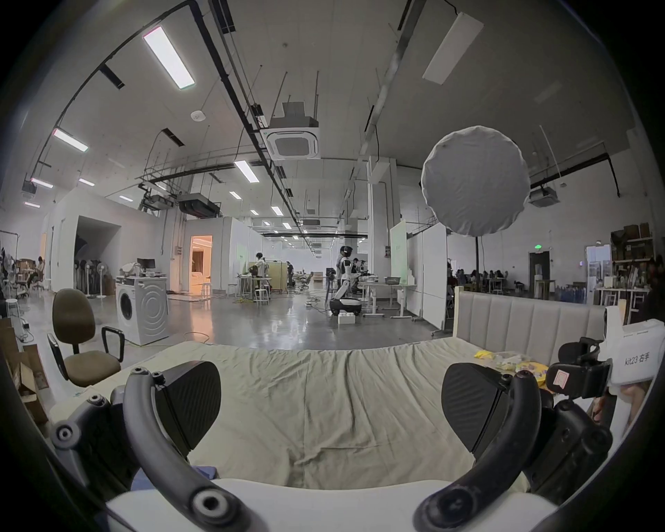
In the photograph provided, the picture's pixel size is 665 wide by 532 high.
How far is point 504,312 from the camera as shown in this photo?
0.80m

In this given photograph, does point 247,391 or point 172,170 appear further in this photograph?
point 172,170

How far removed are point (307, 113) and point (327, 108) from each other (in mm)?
567

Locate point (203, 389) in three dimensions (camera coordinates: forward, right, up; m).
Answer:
(0.069, -0.061, -0.058)

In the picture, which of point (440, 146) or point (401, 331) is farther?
point (401, 331)

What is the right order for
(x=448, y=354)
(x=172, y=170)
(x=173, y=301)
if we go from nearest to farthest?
1. (x=448, y=354)
2. (x=173, y=301)
3. (x=172, y=170)

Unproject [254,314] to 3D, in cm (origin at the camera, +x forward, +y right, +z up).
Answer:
(425.1, -180.1, -109.3)

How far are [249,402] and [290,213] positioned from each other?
25.403ft

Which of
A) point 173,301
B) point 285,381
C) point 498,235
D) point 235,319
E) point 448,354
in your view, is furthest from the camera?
point 498,235

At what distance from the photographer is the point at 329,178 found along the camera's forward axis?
7576mm

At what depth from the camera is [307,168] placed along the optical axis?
7035 mm

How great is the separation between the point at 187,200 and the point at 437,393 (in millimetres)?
7584

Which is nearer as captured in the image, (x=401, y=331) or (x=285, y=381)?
(x=285, y=381)

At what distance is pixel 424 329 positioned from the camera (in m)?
3.00

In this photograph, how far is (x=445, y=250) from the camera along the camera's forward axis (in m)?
2.67

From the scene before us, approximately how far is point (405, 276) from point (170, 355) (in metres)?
4.07

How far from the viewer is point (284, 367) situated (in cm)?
89.3

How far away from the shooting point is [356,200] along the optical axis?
24.960 feet

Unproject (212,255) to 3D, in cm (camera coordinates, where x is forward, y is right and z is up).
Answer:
(646.3, -446.3, 44.0)

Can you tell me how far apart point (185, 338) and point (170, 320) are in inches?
52.10

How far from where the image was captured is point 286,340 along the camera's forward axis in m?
2.76

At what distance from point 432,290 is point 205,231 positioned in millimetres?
7604

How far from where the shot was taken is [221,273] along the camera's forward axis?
6428 millimetres
